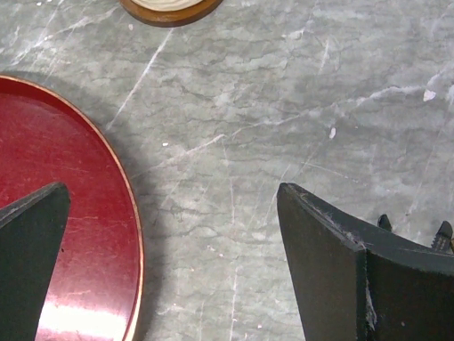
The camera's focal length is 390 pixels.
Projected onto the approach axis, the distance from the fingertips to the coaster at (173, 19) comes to 19.9 cm.
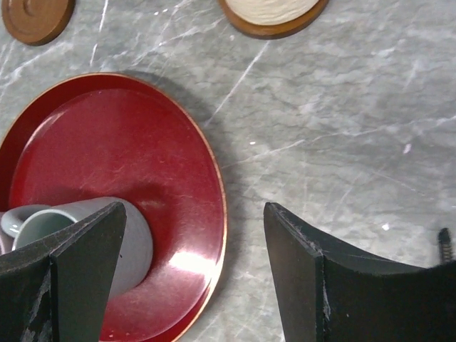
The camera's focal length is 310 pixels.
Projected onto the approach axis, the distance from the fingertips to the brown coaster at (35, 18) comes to 30.6 cm.
